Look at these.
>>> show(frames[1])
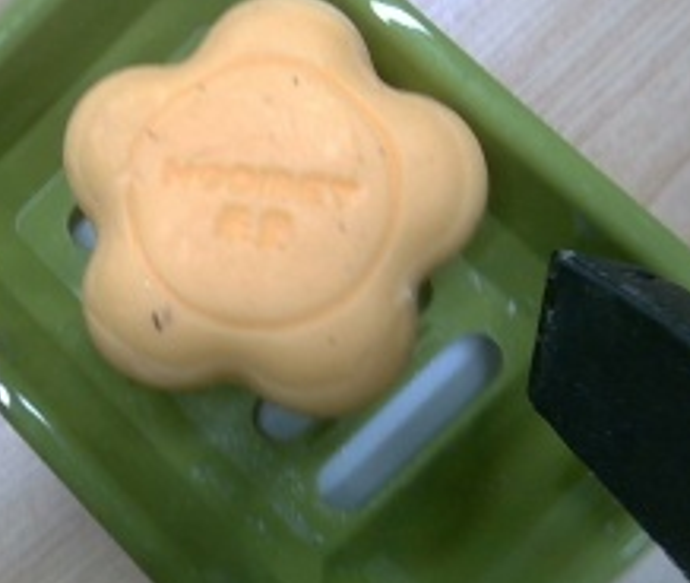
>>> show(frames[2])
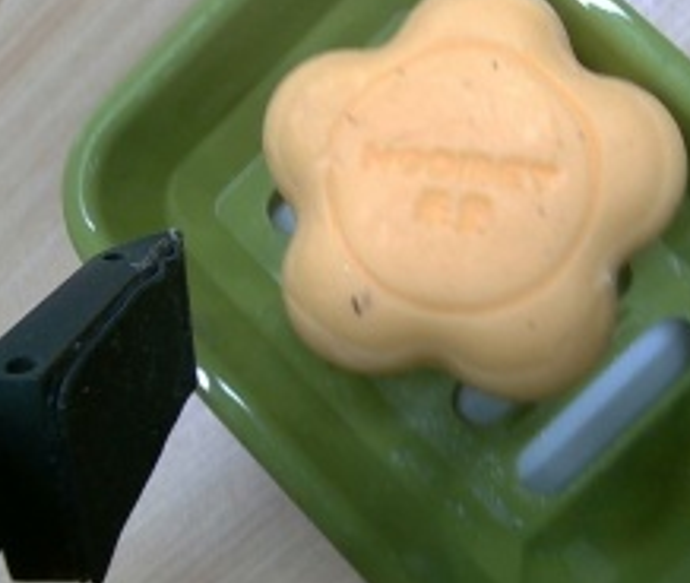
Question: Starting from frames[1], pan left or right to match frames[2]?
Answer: left

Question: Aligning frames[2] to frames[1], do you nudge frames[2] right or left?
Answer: left

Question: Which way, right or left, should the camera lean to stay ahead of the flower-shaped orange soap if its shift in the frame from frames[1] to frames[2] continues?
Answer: right

